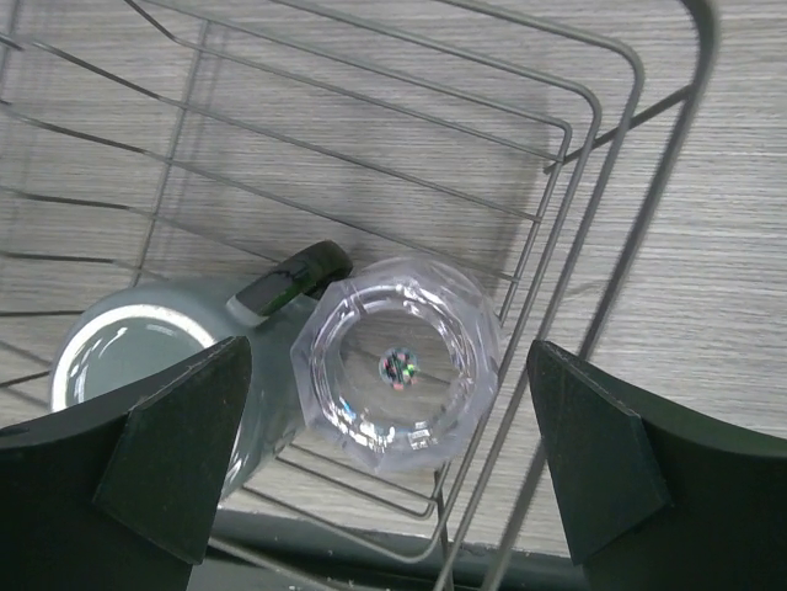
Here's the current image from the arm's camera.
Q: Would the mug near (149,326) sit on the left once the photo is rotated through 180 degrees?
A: No.
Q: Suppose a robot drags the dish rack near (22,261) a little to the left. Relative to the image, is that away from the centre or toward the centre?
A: Away from the centre.
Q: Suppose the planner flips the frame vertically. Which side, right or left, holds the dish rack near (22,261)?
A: Left.
